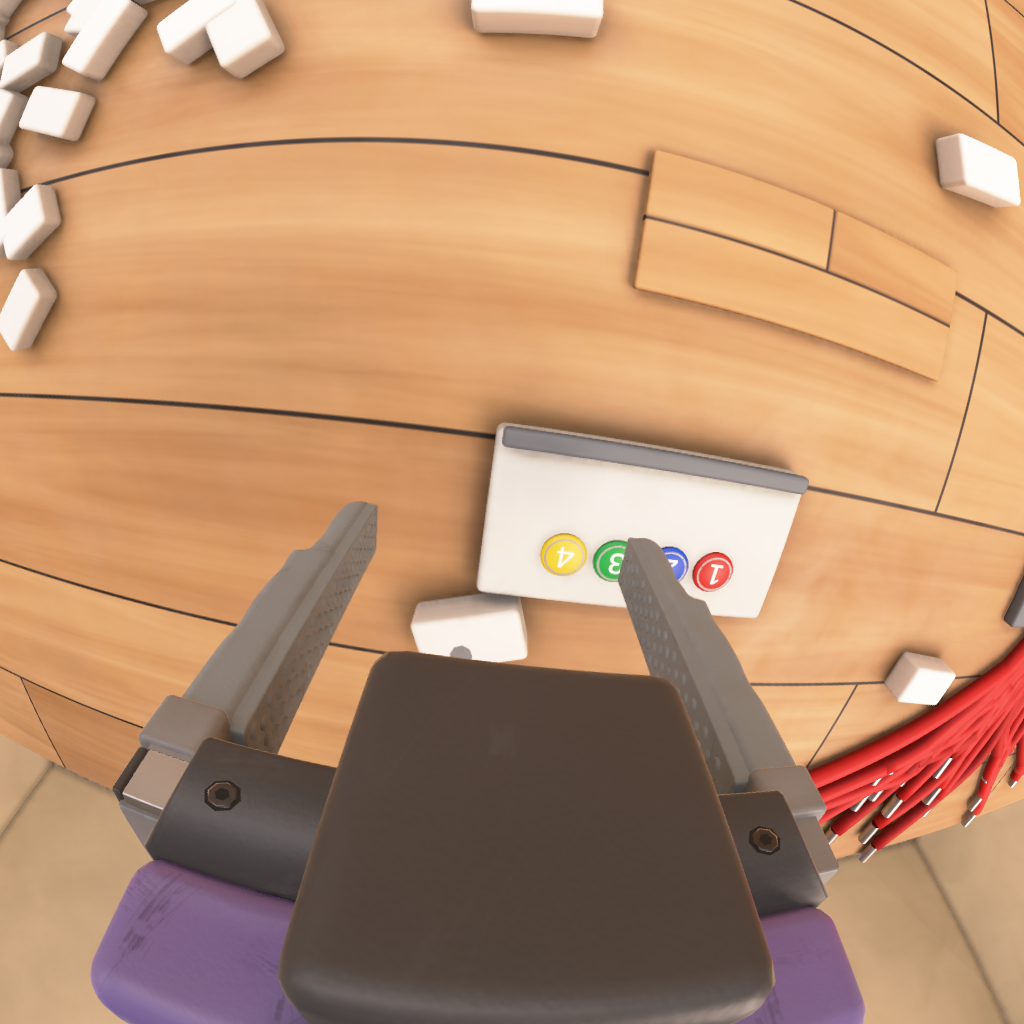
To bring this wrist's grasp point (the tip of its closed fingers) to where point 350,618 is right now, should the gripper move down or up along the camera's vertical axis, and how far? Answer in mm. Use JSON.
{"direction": "down", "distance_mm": 43}

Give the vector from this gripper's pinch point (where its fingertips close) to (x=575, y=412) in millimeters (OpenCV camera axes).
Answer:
(30, -51, 44)

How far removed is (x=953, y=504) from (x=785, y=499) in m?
0.135

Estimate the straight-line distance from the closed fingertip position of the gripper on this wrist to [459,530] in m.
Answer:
0.067

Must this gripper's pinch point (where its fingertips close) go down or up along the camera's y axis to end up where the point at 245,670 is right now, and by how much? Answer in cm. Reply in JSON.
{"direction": "down", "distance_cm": 1.8}

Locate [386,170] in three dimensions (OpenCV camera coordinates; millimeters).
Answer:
(-50, -136, 173)

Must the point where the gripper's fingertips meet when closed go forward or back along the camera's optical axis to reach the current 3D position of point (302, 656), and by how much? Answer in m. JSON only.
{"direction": "back", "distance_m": 0.070}

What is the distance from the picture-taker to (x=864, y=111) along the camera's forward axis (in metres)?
0.153

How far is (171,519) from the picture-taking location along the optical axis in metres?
0.231

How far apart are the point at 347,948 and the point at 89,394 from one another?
29.2cm

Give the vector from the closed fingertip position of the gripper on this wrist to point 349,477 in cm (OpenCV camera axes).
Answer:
(-6.8, -2.6, 5.4)

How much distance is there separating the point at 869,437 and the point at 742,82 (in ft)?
0.580

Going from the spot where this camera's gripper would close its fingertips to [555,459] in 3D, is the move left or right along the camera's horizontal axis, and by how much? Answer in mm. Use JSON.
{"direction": "right", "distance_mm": 21}

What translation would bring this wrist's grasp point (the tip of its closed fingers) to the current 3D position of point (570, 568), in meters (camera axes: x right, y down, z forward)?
(0.029, 0.014, 0.053)

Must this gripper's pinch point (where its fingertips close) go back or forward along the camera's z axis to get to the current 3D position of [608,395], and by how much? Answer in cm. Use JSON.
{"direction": "forward", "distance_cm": 4.1}

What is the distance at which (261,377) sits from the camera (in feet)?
0.673

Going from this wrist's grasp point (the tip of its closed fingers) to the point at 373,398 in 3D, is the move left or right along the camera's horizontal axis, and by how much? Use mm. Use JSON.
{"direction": "left", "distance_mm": 54}

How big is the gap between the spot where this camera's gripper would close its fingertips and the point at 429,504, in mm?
69

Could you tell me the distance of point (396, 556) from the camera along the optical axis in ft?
0.779

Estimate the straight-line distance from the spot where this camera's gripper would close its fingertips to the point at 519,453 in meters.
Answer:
0.050
